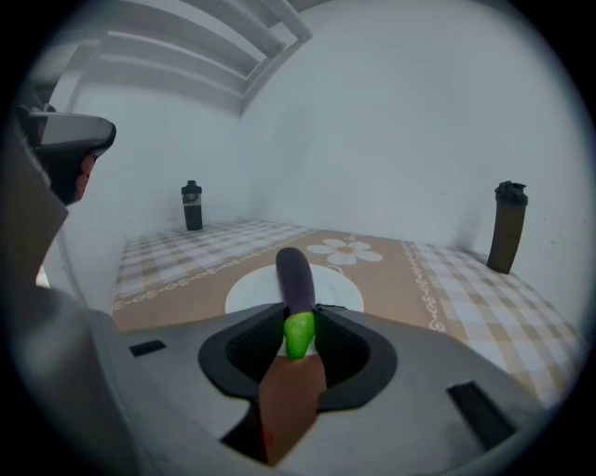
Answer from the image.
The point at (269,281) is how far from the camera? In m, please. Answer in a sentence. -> It's roughly 0.191 m from the lens.
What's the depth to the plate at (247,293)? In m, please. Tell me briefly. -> Roughly 0.162 m from the viewpoint.
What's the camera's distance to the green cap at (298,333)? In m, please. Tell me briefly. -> Estimated at 0.096 m.
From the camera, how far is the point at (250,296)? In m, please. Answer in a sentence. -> That's 0.159 m.
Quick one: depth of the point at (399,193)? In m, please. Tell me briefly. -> Maybe 0.384 m.
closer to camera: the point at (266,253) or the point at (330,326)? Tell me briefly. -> Should be the point at (330,326).
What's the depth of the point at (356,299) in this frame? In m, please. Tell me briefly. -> Around 0.150 m.
